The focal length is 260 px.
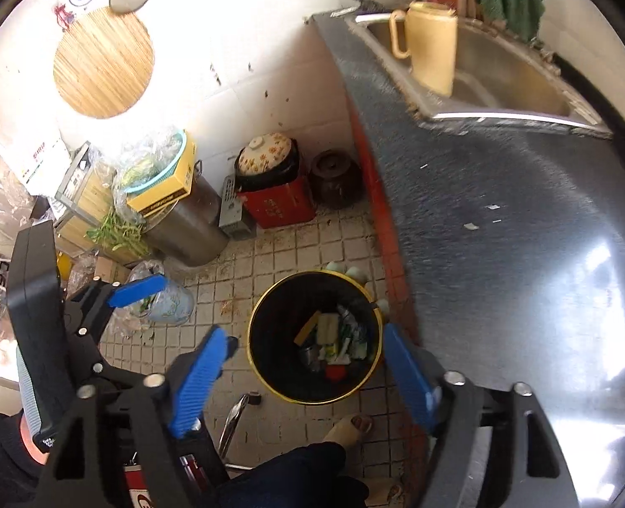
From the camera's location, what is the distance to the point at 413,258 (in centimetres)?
17.0

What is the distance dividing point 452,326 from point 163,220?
96.4cm

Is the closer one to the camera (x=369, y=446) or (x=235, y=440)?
(x=369, y=446)

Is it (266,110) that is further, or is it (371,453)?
(266,110)

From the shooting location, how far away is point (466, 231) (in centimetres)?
16.7

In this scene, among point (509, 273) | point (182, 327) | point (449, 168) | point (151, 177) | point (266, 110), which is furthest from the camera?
point (182, 327)

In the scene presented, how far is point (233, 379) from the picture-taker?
35.27 inches

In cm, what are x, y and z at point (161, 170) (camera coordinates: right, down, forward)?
(-51.0, -28.8, 73.3)

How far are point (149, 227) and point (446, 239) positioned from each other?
0.977 m

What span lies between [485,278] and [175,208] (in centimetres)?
95.3

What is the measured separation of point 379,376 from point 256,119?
105.8cm

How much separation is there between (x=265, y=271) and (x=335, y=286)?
0.619m

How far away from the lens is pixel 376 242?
3.302 feet

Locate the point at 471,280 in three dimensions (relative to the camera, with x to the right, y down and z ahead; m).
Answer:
(0.110, 0.017, 0.153)

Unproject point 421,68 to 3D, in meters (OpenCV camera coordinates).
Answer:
(0.233, -0.397, 0.405)

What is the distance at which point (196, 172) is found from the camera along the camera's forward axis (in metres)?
0.939

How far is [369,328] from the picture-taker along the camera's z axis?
1.872ft

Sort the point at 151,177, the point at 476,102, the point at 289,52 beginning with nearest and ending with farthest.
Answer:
the point at 476,102, the point at 289,52, the point at 151,177

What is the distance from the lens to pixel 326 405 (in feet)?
2.589

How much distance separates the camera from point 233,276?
1095mm

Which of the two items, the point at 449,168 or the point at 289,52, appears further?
the point at 289,52

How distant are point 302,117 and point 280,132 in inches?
4.46

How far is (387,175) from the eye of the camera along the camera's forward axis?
20.4 cm
